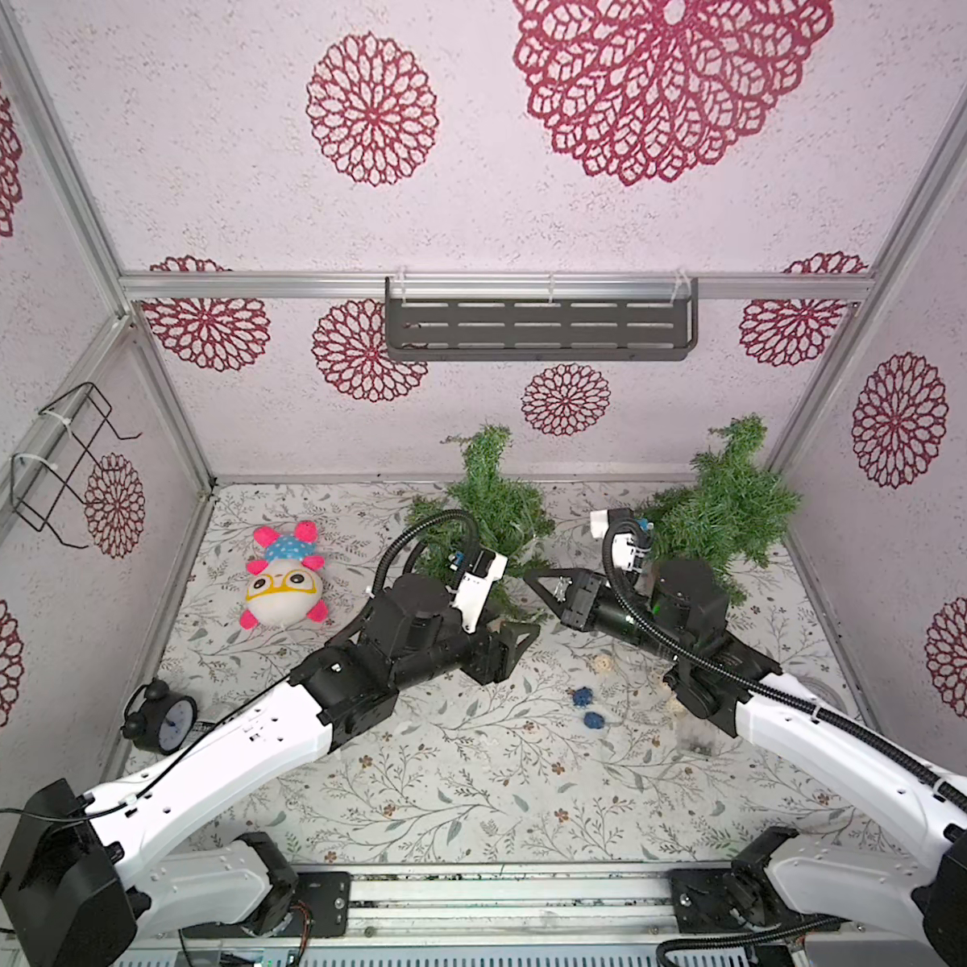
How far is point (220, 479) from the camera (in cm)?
126.3
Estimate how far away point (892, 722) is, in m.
0.963
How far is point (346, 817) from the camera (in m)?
0.824
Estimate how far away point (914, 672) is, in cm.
90.2
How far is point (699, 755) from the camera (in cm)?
87.2
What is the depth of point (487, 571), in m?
0.645
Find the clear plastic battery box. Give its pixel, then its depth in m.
(695, 737), 0.892 m
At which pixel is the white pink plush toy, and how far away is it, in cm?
(284, 587), 97.5 cm
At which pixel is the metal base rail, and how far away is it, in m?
(442, 913), 0.756 m
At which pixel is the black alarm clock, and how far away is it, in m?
(158, 717), 0.838 m
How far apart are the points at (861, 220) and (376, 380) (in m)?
0.804
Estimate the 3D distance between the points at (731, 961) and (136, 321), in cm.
123.9
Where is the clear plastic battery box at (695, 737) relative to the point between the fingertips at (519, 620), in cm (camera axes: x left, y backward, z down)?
-27.6, -15.9, 19.6
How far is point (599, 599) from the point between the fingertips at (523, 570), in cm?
10.7
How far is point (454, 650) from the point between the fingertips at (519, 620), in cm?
12.8
